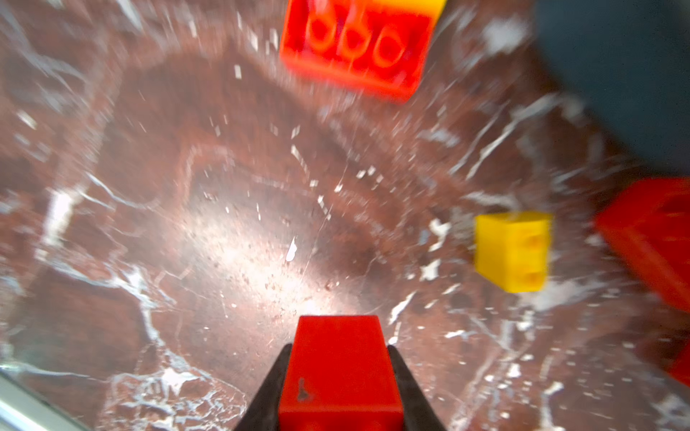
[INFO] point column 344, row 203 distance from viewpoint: 14.0 cm
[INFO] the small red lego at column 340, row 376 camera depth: 7.2 cm
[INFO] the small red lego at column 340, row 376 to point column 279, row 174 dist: 10.1 cm
